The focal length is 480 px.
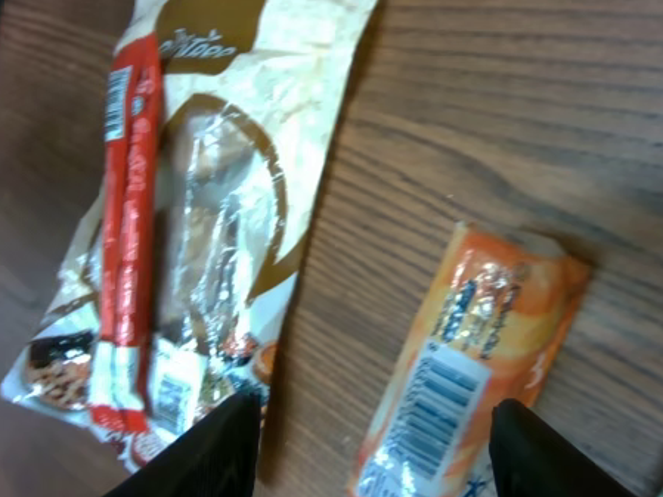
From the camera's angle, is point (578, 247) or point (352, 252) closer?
point (578, 247)

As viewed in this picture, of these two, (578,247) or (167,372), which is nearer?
(578,247)

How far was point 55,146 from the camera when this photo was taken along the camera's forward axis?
304 mm

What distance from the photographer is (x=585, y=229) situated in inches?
5.28

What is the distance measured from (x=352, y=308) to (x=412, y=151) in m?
0.062

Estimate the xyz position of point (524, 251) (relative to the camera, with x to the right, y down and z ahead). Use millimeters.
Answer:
(41, 1, 98)

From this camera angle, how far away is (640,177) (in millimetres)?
126

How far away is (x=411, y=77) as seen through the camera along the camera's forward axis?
0.168 m

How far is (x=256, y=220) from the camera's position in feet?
0.611

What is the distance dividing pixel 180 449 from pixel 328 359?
11.6 centimetres

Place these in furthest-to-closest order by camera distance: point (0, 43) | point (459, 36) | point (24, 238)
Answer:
1. point (0, 43)
2. point (24, 238)
3. point (459, 36)

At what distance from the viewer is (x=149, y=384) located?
190mm

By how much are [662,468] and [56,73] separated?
1.173 ft

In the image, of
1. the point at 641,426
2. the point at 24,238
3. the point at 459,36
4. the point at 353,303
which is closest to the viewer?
the point at 641,426

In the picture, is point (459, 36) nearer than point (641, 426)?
No

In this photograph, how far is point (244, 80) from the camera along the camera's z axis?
0.176 meters

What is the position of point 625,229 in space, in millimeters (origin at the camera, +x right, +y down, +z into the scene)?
(84, -5, 128)

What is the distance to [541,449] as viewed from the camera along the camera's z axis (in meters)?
0.068

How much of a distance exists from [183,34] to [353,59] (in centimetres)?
8.0

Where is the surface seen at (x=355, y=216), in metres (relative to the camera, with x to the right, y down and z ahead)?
(0.009, -0.012, 0.180)

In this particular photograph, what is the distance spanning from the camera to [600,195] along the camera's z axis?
5.20 inches
